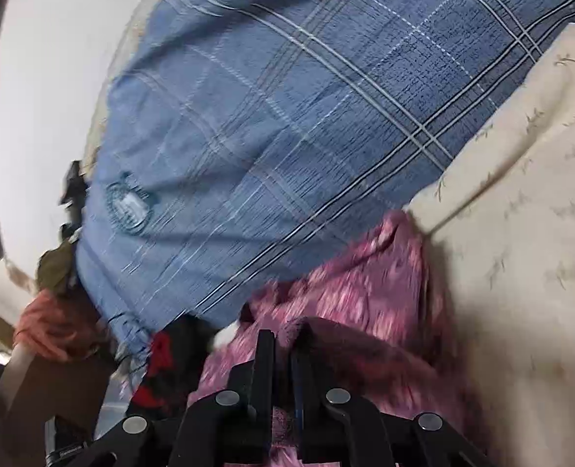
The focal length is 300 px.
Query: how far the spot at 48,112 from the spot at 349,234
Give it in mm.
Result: roughly 937 millimeters
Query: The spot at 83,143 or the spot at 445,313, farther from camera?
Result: The spot at 83,143, I'd say.
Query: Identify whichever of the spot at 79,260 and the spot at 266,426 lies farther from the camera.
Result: The spot at 79,260 is farther.
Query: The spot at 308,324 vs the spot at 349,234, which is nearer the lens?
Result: The spot at 308,324 is closer to the camera.
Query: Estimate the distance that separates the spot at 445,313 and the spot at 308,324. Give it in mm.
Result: Best guess: 120 millimeters.
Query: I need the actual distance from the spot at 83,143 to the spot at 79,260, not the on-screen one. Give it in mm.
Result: Straight line: 337 millimeters.
